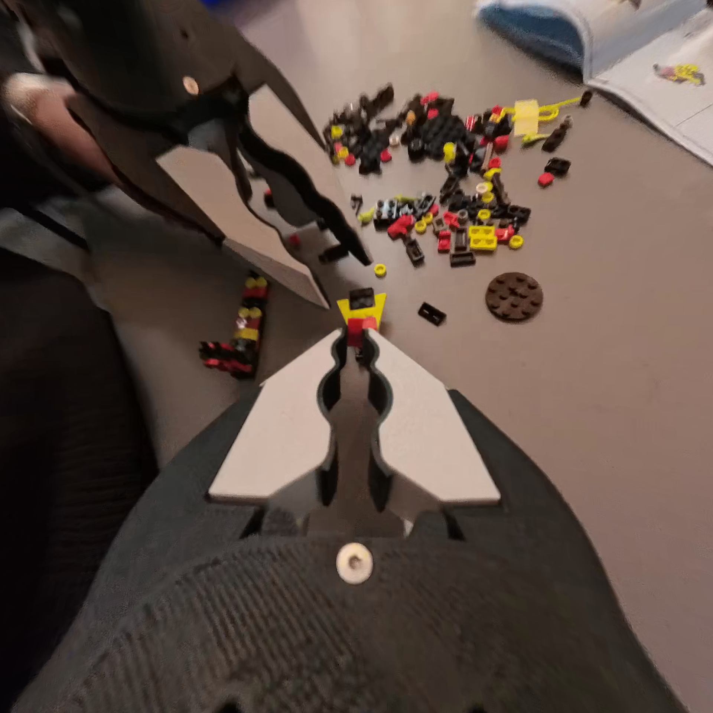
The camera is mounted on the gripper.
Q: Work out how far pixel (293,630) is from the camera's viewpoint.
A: 43 mm
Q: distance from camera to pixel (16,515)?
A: 146 mm
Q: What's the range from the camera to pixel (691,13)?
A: 219 mm
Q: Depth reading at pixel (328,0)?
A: 320 mm
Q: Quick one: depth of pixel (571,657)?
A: 41 mm
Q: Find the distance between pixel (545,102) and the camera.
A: 226 mm
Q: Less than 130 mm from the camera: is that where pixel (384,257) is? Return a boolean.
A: false
